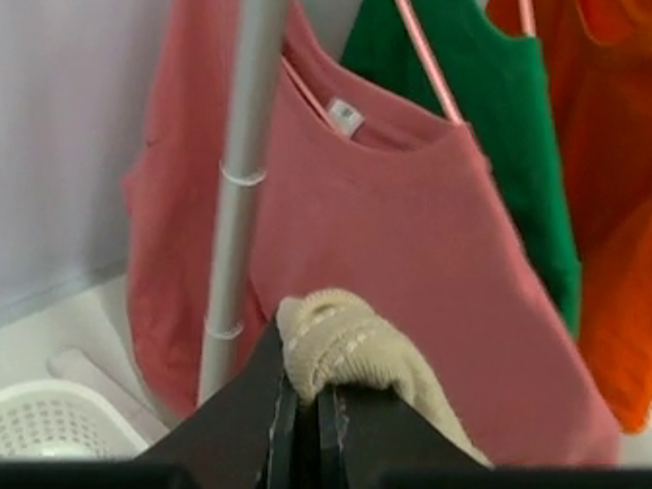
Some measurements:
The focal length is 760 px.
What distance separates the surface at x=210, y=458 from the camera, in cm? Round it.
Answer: 7 centimeters
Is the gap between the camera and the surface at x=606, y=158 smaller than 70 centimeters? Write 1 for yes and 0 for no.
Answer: 1
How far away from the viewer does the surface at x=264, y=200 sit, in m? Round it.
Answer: 0.58 meters
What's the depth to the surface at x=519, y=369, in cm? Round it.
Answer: 38 centimeters
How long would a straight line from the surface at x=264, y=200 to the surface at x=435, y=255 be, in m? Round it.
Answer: 0.21 meters
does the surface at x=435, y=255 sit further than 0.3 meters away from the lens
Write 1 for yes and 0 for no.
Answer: 1
